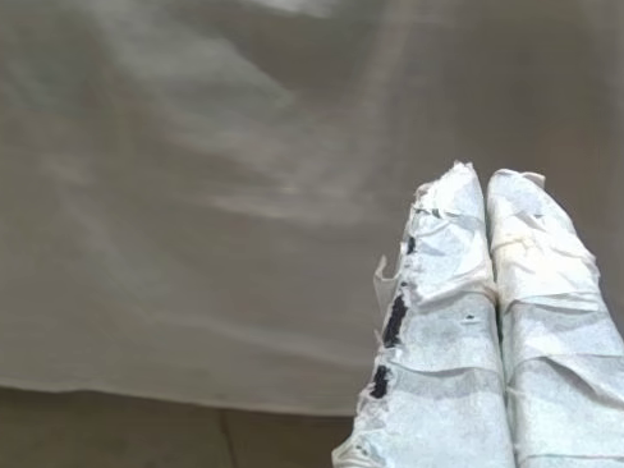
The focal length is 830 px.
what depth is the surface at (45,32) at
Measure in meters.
0.404 meters
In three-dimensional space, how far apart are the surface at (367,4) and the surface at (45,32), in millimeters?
150 millimeters
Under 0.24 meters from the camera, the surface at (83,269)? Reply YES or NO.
NO
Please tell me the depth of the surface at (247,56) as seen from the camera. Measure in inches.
15.7 inches
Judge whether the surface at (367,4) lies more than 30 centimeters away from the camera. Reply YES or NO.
YES
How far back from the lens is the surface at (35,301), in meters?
0.492 meters
